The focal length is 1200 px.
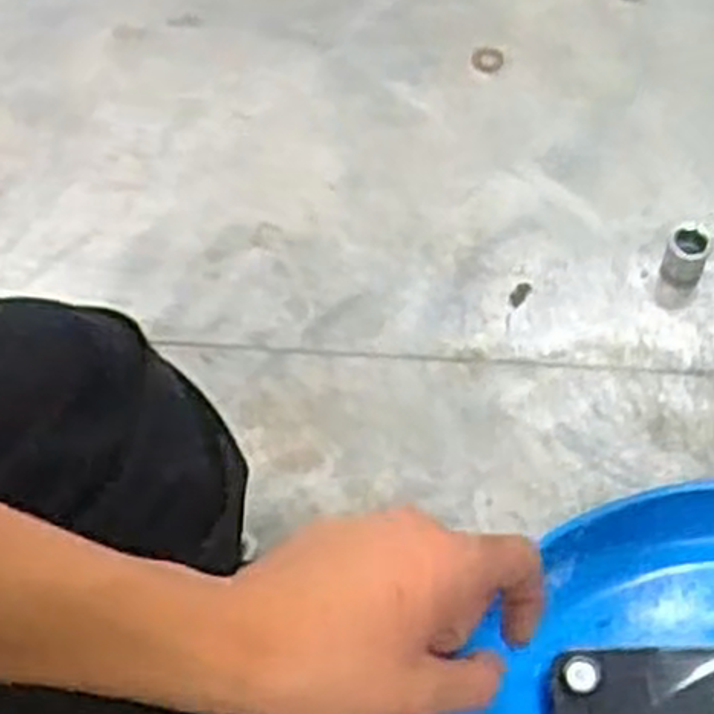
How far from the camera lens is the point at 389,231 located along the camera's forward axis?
590 mm

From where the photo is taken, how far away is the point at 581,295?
570mm

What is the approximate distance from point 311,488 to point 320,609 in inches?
6.21

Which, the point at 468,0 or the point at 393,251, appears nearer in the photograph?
the point at 393,251

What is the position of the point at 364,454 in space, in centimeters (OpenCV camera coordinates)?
(0.4, 4.4, 53.3)

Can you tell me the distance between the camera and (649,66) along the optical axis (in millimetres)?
632

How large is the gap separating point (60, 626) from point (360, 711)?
0.104 m

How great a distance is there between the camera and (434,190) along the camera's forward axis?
0.599 meters

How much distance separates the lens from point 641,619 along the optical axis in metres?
0.483

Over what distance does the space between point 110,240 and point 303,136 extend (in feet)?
0.356

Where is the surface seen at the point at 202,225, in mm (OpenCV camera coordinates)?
(-73, -62, 594)

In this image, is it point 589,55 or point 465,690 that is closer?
point 465,690

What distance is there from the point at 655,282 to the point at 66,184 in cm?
28.9

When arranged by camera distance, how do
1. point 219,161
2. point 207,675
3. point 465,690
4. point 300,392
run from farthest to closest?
point 219,161 > point 300,392 > point 465,690 > point 207,675

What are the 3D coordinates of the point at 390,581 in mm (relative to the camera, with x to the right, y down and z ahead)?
(11, 72, 380)

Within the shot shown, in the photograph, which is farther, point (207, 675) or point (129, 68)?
point (129, 68)

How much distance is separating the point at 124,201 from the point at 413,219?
0.460 ft

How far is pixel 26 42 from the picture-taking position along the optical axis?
65.4 cm

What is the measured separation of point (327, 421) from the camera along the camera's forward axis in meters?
0.543

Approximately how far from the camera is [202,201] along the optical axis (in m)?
0.602

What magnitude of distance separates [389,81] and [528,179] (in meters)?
0.090

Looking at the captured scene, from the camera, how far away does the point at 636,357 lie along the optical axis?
0.556m

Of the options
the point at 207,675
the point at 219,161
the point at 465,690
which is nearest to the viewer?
the point at 207,675
